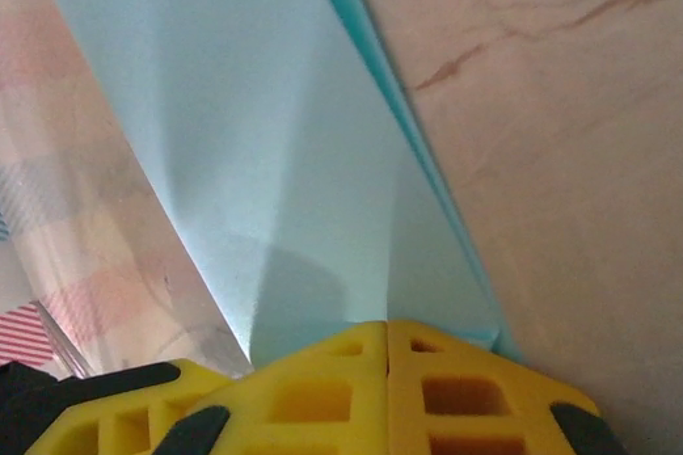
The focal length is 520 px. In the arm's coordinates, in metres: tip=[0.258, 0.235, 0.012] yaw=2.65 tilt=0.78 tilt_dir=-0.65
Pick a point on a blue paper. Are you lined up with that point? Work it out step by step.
Blue paper: at (287, 180)
Going straight down, the gripper lands at: (394, 345)
Error right in the picture ≈ -0.025 m
Error up in the picture ≈ 0.026 m
Picture right, in the arm's axes = (cos(yaw), sin(yaw)) = (cos(2.65), sin(2.65)) = (-0.882, 0.472)
Picture up, in the arm's axes = (-sin(yaw), cos(yaw)) = (-0.472, -0.882)
Move = error right × picture right + error up × picture up = -0.025 × (-0.882, 0.472) + 0.026 × (-0.472, -0.882) = (0.010, -0.035) m
Target = tip + move = (0.258, 0.235) + (0.010, -0.035) = (0.268, 0.200) m
Distance to move = √(0.010² + (-0.035)²) = 0.036 m
Lined up (within 0.02 m)? 0.036 ≥ 0.02, so no
